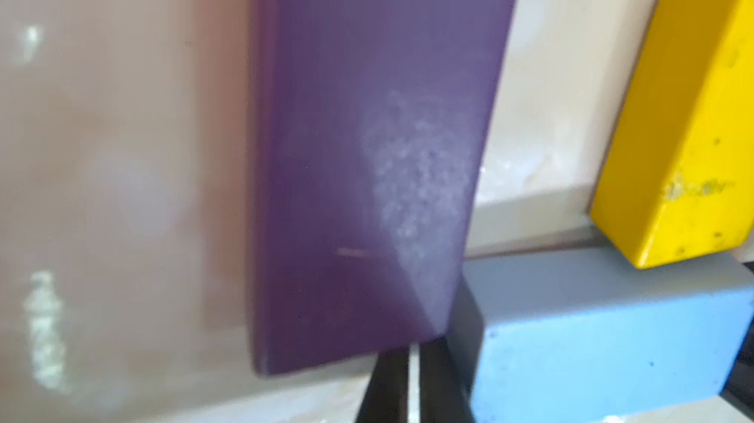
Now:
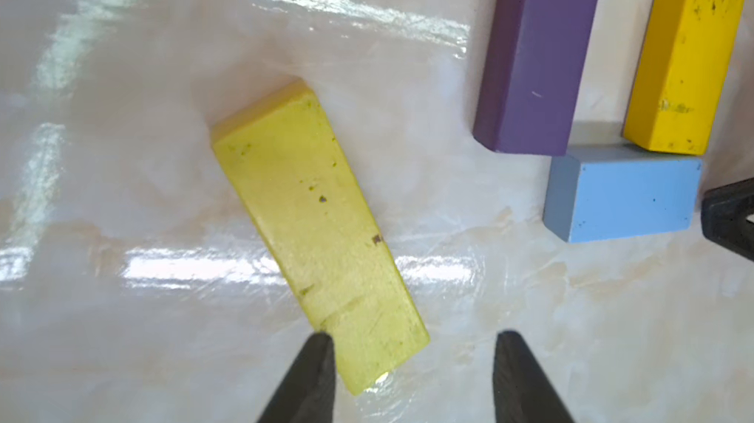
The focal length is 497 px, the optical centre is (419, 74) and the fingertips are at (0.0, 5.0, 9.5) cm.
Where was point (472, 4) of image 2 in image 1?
[181, 18]
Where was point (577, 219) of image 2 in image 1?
[481, 415]
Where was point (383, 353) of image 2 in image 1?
out of view
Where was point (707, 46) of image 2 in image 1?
out of view
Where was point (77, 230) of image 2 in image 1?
out of view
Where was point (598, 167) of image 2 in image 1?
[524, 327]
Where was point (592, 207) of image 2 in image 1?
[510, 396]
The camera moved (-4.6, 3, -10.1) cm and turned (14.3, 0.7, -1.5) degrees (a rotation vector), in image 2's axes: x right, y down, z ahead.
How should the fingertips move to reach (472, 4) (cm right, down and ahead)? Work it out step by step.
Match in image 1: (181, 18)
Lens distortion: small
Corrected for the turn = (181, 18) rotated by (-14.3, -0.7, 1.5) degrees = (173, 136)
Parallax in x = 173 - 472 = -299 px
Pixels from centre = 173 - 419 = -246 px
Depth = (focal length · move right - pixels from centre · move ahead) / parallax = (497 · (-4.6) - (-246) · (-10.1)) / (-299) = (-2286.2 - 2484.6) / (-299) = -4770.8 / (-299) = 16.0 cm
Right of the camera ≈ 1.7 cm
Down from the camera ≈ -2.1 cm
From the fingertips = (right, down, depth) - fingertips = (1.7, -2.1, 16.0) - (0.0, 5.0, 9.5) = (1.7, -7.1, 6.5) cm
Between the fingers? no
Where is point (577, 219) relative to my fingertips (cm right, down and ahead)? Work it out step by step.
Match in image 1: (481, 415)
Lens distortion: small
Corrected for the turn = (481, 415) rotated by (-14.3, -0.7, 1.5) degrees = (477, 642)
Parallax in y = 642 - 219 = 423 px
Pixels from centre = 642 - 74 = 568 px
Depth = (focal length · move down - pixels from centre · move ahead) / parallax = (497 · 3 - 568 · (-10.1)) / 423 = (1491 - (-5736.8)) / 423 = 7227.8 / 423 = 17.1 cm
Right of the camera ≈ 5.5 cm
Down from the camera ≈ 4.7 cm
From the fingertips = (right, down, depth) - fingertips = (5.5, 4.7, 17.1) - (0.0, 5.0, 9.5) = (5.5, -0.3, 7.6) cm
Between the fingers? no
